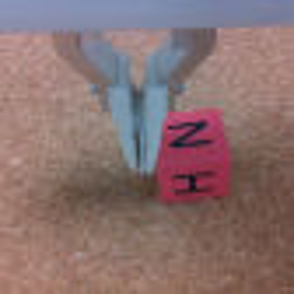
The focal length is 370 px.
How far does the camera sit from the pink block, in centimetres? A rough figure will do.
17

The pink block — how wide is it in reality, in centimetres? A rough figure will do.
3

